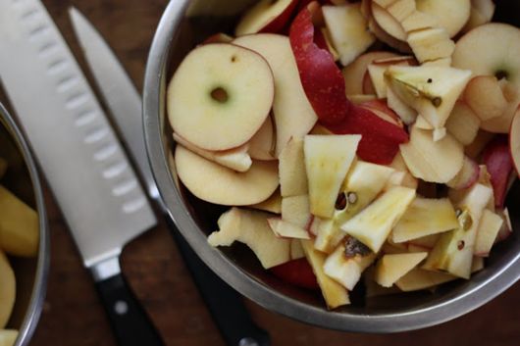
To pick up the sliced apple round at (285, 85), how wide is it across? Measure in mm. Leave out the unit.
63

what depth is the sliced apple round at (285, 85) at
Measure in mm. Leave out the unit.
622

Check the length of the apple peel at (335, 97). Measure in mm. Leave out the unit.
95

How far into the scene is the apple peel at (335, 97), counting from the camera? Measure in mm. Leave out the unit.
597

